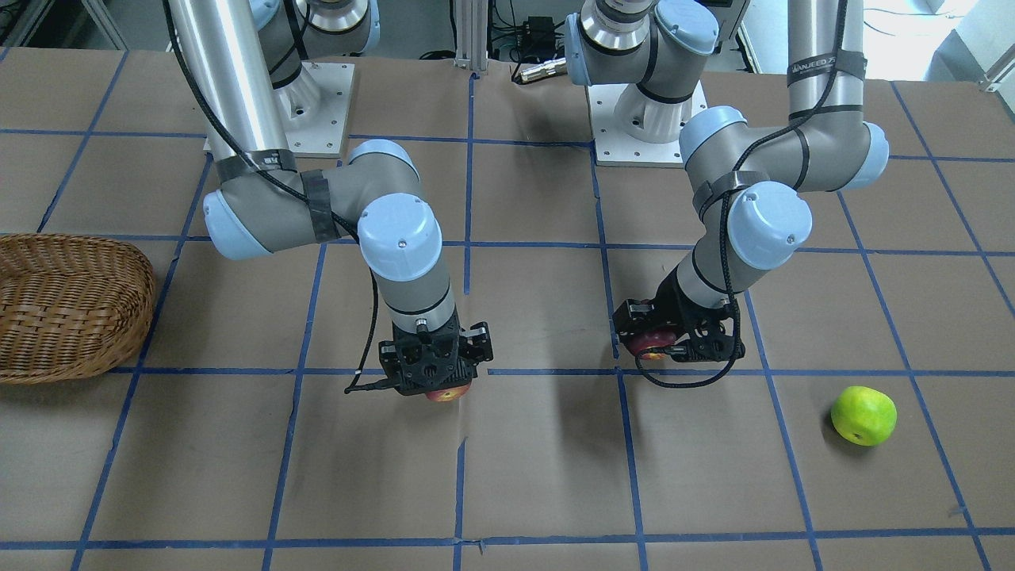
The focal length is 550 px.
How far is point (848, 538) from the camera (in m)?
0.760
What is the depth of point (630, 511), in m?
0.765
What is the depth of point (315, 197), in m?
0.569
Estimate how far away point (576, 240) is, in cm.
98.7
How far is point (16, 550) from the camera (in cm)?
69.6
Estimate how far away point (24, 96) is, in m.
1.095
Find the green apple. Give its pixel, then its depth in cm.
(864, 415), 77.4 cm
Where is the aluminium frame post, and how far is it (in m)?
(472, 16), 1.090 m
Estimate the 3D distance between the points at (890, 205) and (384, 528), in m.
1.062
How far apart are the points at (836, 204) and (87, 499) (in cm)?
130.4
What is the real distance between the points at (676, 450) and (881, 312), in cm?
45.7
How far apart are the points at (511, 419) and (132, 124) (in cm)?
94.0
